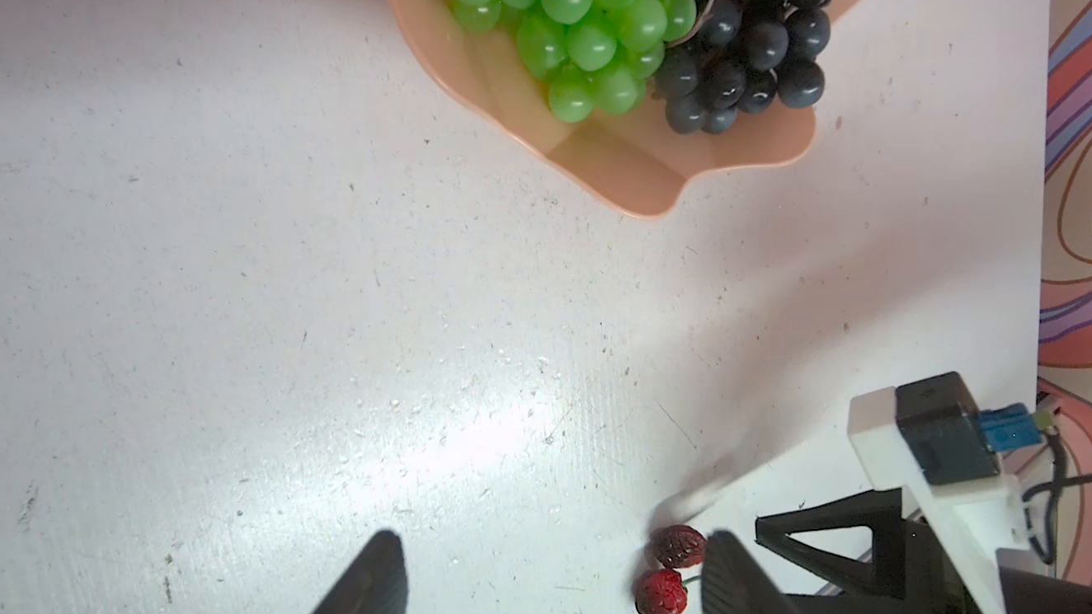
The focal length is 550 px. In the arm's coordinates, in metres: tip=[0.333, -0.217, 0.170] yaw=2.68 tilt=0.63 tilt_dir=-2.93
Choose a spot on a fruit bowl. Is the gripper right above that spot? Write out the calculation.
Fruit bowl: pixel (633, 163)
Where the gripper would land: (355, 352)
Offset right in the picture: about 0.103 m
Offset up in the picture: about 0.073 m
Picture right, in the arm's axes = (cos(yaw), sin(yaw)) = (cos(2.68), sin(2.68)) = (-0.895, 0.445)
Picture up, in the arm's axes = (-sin(yaw), cos(yaw)) = (-0.445, -0.895)
Move = offset right * picture right + offset up * picture up = 0.103 * (-0.895, 0.445) + 0.073 * (-0.445, -0.895) = (-0.125, -0.019) m
New position = tip + move = (0.333, -0.217) + (-0.125, -0.019) = (0.208, -0.236) m
Length of the move = sqrt((-0.125)^2 + (-0.019)^2) = 0.126 m
Lined up (within 0.02 m)? 0.126 >= 0.02, so no
